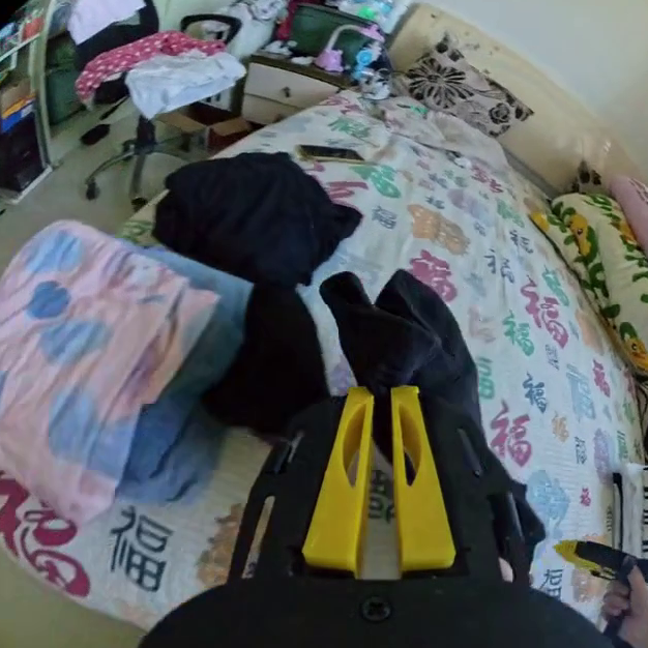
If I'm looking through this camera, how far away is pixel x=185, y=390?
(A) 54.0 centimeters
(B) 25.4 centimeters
(B)
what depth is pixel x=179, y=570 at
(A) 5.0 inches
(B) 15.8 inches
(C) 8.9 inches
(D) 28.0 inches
(C)
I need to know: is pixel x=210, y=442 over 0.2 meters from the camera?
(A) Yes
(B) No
(A)
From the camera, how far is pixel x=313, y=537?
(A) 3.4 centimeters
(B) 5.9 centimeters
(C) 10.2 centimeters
(B)
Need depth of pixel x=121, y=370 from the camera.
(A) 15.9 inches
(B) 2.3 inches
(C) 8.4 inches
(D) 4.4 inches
(C)
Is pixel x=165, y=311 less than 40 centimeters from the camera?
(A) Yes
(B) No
(A)
